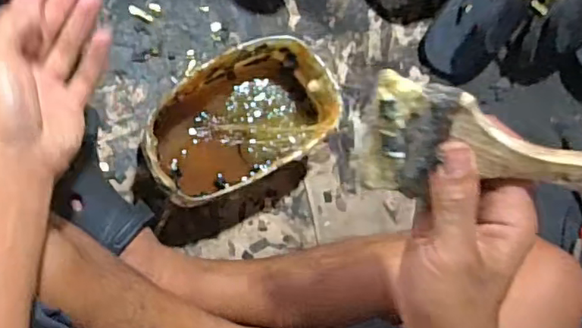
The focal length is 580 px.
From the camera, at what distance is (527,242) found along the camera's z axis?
1.142 feet

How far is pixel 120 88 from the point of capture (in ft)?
2.102

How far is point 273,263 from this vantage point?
57.5cm

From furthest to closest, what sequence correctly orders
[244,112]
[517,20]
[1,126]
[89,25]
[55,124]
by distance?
[517,20] → [244,112] → [89,25] → [55,124] → [1,126]

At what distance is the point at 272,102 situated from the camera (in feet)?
2.164

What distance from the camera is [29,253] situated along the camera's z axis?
0.346 meters

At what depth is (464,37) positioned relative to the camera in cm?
70.6

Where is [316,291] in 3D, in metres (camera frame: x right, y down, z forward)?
(0.021, 0.117, 0.529)

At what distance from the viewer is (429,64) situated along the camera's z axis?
0.723 meters

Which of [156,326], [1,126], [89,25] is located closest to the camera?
[1,126]

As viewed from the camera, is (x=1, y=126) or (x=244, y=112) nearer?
(x=1, y=126)

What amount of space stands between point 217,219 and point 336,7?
0.288 m

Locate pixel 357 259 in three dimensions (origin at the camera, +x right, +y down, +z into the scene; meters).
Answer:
(0.058, 0.088, 0.540)

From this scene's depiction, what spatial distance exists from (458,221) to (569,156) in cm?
6.4

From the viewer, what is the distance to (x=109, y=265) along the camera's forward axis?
1.568 ft

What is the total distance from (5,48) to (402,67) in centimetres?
49.4

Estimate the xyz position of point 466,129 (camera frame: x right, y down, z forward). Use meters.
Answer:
(0.091, -0.017, 0.334)

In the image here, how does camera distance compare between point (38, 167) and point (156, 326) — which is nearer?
point (38, 167)

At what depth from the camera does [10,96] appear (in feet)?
1.104

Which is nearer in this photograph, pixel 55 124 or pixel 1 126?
pixel 1 126

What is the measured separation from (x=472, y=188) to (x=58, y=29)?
0.991 feet

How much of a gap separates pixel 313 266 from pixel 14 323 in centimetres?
29.2

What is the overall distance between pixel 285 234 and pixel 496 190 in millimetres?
344
